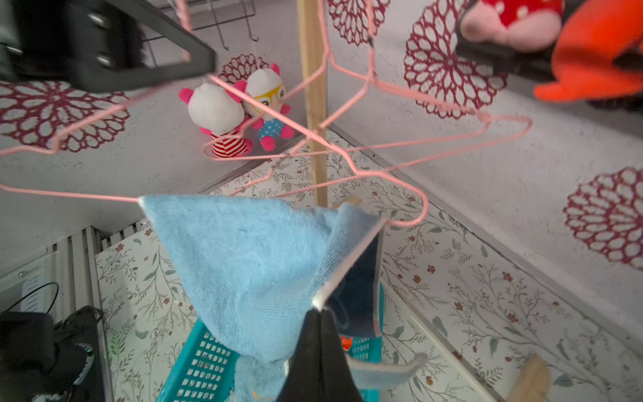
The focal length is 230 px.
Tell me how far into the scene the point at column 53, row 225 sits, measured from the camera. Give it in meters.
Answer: Close to 0.523 meters.
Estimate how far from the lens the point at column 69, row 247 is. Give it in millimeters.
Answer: About 544 millimeters from the camera.
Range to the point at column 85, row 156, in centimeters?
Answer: It's 48.8 centimeters away.
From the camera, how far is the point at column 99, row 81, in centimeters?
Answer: The depth is 14.6 centimeters.
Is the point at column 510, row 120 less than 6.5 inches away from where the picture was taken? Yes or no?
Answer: no
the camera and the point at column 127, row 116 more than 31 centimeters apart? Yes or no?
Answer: yes
